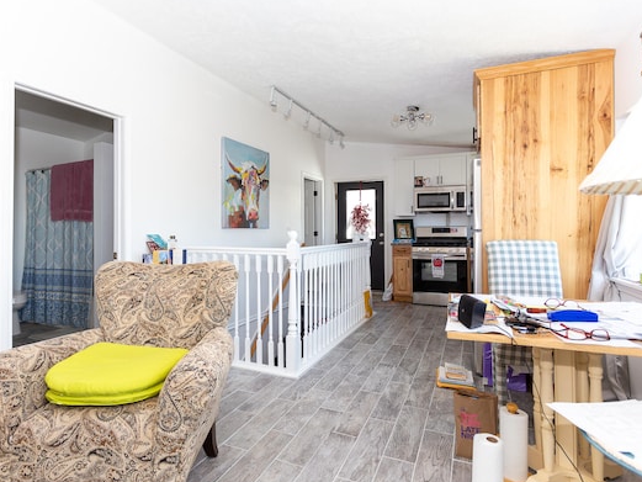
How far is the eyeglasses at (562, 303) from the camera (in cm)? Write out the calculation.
Edge pixels: (542, 302), (586, 308)
Physical span: about 21.2 cm
Apparent span = sqrt((586 - 542)^2 + (308 - 302)^2) = 44 px
Focal length: about 380 px
Distance from the camera = focal length * physical span / apparent span = 380 * 21.2 / 44 = 183.1 cm
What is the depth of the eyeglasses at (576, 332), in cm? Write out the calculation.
Edge pixels: (549, 330), (610, 337)
Physical span: about 21.6 cm
Apparent span = sqrt((610 - 549)^2 + (337 - 330)^2) = 61 px
Distance from the camera = focal length * physical span / apparent span = 380 * 21.6 / 61 = 134.6 cm
